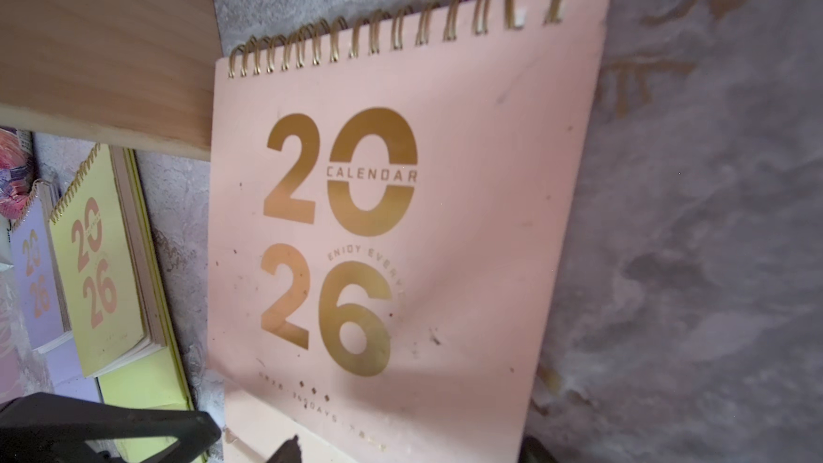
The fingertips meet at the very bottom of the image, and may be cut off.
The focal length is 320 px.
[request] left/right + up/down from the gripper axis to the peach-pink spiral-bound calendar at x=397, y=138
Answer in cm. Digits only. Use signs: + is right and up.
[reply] [-0.3, 8.0]
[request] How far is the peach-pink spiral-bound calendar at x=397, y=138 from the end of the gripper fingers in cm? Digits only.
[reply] 8.8
